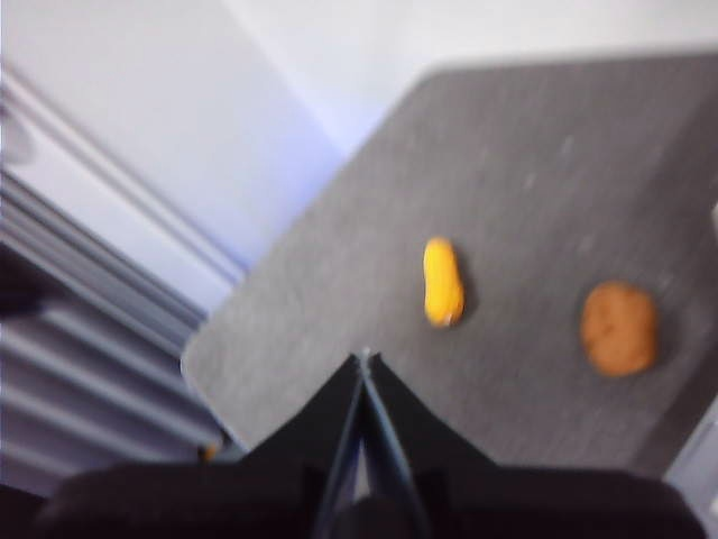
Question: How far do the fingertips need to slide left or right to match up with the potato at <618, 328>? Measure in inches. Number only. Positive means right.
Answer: 8.5

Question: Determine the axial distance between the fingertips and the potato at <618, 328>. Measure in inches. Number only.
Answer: 11.2

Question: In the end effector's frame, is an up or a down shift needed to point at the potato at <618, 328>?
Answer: down

